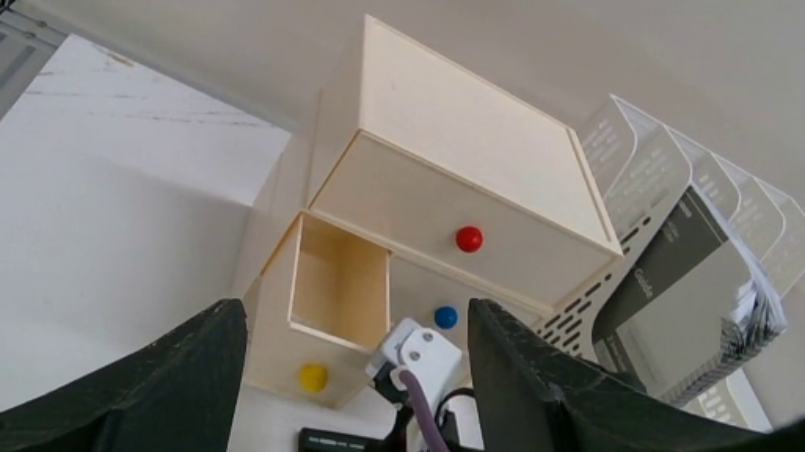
Which way does the drawer at (426, 153) have to go in the picture to reach the red knob at (468, 236)? Up or down? Answer: Down.
Hey, the gripper's getting a bit close to the drawer at (426, 153) — which way should it scoot sideways to back off? Answer: Left.
From the gripper's fingertips, is the small blue knob at (446, 317) farther than 600mm away in a straight line? Yes or no? Answer: No.
As pictured, are the gripper fingers to the left or the right of the red knob at (468, 236)? Answer: Left.
After a forward step of 440mm, would the gripper's fingertips sit beyond the red knob at (468, 236)? Yes or no? Answer: Yes.
